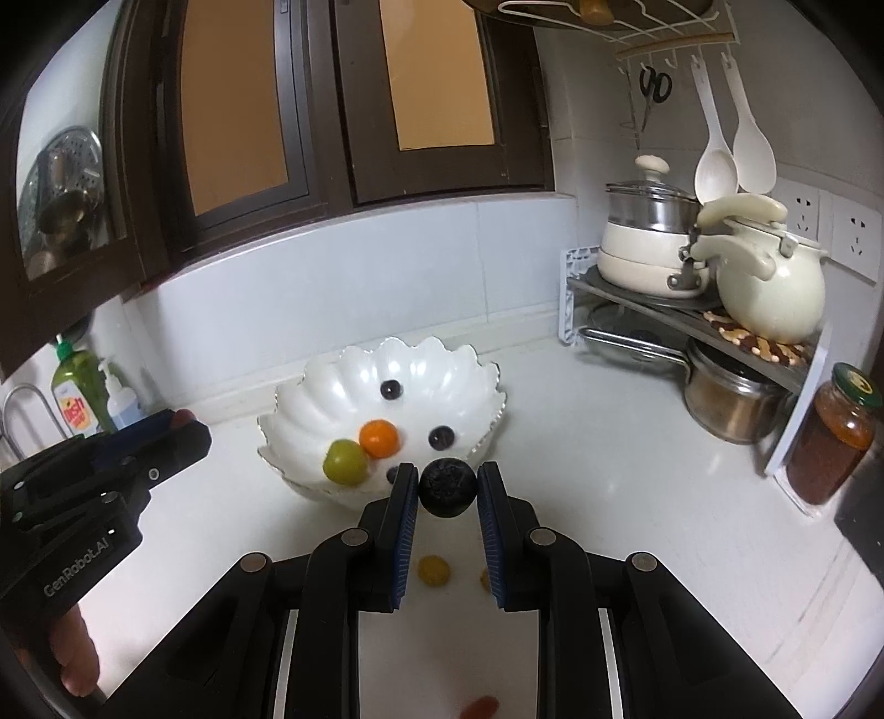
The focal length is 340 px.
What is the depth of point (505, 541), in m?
0.078
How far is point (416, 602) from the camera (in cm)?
23.1
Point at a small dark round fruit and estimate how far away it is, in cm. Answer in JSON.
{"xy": [446, 490], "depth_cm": 11.1}
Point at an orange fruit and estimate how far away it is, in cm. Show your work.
Position in the image: (379, 438)
Edges: (359, 439), (399, 439)
Apparent size = 399 - 359 = 40 px
Actual size ≈ 4.4 cm
Distance = focal length * actual size / apparent size = 340 * 4.4 / 40 = 37.4 cm
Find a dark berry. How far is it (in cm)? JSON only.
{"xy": [391, 390], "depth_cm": 45.9}
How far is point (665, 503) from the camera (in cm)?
27.0
